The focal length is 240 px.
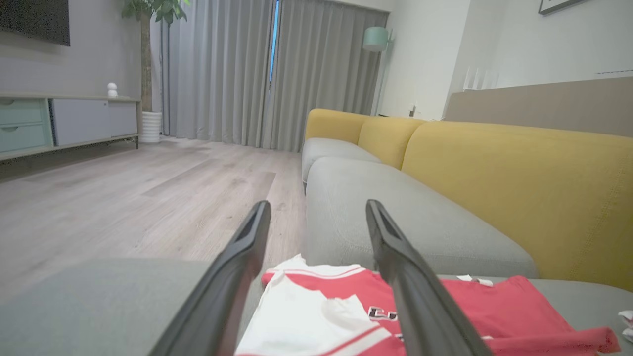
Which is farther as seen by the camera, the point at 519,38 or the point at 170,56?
the point at 170,56

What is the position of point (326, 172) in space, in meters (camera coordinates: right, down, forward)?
(0.048, -0.077, 1.149)

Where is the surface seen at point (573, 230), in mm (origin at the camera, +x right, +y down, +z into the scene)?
(645, 106, 572)

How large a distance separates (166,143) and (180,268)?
122.53 inches

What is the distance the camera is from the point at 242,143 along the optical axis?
139.44 inches

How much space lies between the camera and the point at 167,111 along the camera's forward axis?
3.323 m

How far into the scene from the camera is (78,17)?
186.2 centimetres

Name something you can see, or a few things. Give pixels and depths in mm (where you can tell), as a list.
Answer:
- garment (470, 306)
- yellow sofa backrest (519, 182): 738 mm

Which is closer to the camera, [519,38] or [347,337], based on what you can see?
[347,337]

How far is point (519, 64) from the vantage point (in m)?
1.420

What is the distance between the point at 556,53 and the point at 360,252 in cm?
158.7

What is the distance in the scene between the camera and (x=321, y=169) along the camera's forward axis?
123.5cm

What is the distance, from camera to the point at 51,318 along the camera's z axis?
9.18 inches

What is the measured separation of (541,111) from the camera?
0.997m

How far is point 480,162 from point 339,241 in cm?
70.6

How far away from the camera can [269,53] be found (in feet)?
10.651

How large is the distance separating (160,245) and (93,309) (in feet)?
2.712

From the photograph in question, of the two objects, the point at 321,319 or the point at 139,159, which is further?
the point at 139,159
